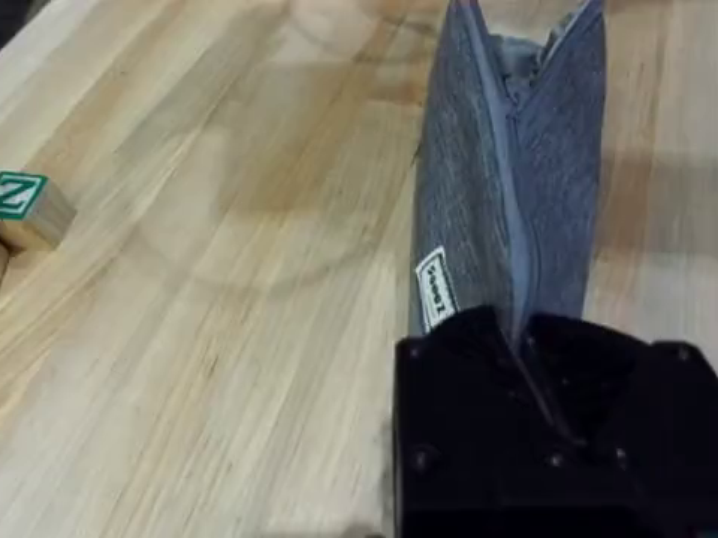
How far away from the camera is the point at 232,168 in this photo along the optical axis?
33.5 centimetres

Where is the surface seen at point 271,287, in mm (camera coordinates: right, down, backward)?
(-46, 10, -291)

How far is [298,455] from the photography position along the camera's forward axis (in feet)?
0.807

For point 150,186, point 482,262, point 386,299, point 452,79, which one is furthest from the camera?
point 150,186

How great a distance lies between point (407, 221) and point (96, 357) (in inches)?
6.94

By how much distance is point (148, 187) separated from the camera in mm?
332

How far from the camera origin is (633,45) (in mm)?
373

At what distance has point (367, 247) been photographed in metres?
0.300

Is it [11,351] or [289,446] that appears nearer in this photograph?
[289,446]

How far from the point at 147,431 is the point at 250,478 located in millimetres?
55

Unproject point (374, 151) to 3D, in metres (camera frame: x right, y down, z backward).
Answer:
(0.010, -0.072, -0.336)

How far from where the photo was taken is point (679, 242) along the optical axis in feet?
0.952

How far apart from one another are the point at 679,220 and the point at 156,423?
294 millimetres

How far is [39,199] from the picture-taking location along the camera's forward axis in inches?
11.66

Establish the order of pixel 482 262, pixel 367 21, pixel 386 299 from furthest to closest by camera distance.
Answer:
1. pixel 367 21
2. pixel 386 299
3. pixel 482 262

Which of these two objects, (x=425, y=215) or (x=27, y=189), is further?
(x=27, y=189)

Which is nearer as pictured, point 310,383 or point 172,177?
point 310,383

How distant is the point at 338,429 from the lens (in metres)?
0.251

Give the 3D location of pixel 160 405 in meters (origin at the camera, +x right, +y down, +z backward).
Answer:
(-0.094, 0.065, -0.262)

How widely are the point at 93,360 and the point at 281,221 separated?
120 mm

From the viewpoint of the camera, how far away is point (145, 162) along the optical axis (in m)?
0.342

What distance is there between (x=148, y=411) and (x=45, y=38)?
30.9cm

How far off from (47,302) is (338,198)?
6.53 inches
